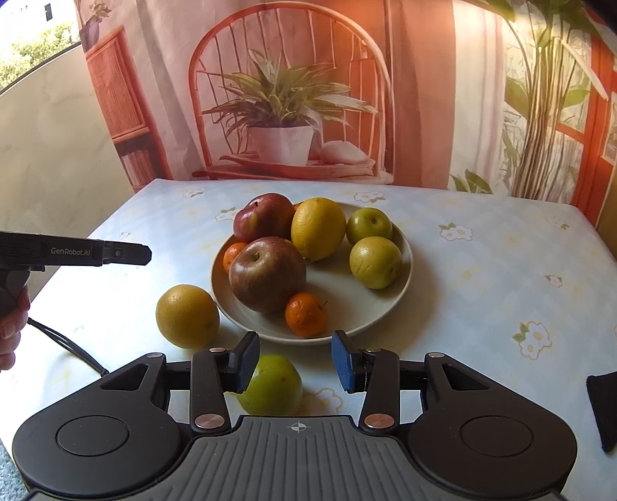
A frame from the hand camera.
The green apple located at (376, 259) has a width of 0.047 m.
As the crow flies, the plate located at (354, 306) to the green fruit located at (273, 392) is 0.122 m.
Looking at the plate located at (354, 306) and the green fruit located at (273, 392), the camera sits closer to the green fruit.
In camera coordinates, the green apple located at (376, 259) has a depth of 0.240 m.
